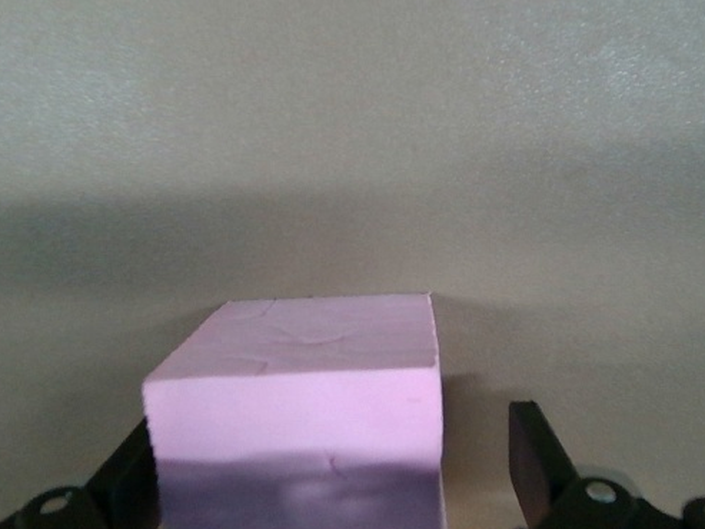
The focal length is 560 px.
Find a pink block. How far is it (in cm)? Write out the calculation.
Position in the image: (293, 413)
Endpoints: (150, 433), (442, 420)
Size in pixels = √((442 − 150)² + (433 − 420)²) = 292 px
True size ≈ 6.1 cm
Depth = focal length × true size ÷ size in pixels = 560 × 6.1 ÷ 292 = 11.7 cm
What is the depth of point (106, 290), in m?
0.175
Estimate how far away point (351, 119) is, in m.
0.167
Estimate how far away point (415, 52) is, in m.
0.164
